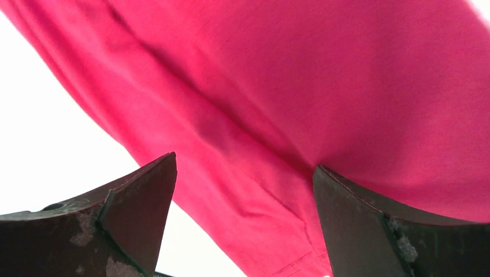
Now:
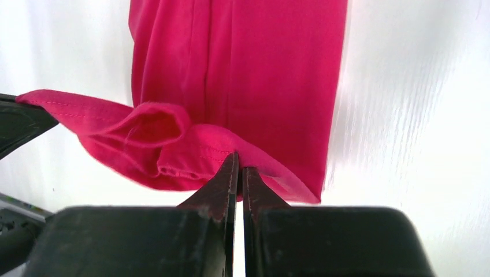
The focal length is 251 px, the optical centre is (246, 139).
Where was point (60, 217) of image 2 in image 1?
on the gripper
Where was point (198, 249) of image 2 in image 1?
on the gripper
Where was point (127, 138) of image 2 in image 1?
out of view
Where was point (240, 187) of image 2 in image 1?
on the gripper
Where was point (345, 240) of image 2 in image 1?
on the gripper
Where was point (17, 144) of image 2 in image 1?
moved
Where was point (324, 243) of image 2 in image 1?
on the gripper
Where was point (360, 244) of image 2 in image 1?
on the gripper
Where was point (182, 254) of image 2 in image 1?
on the gripper
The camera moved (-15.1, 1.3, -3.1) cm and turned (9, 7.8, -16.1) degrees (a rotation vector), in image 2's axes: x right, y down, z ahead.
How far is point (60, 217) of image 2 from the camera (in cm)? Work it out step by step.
In image 1: it moves with the camera, so can't triangulate
Depth ~ 3.4 cm
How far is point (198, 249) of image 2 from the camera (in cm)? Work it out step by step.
In image 1: it moves with the camera, so can't triangulate
Depth ~ 3.5 cm
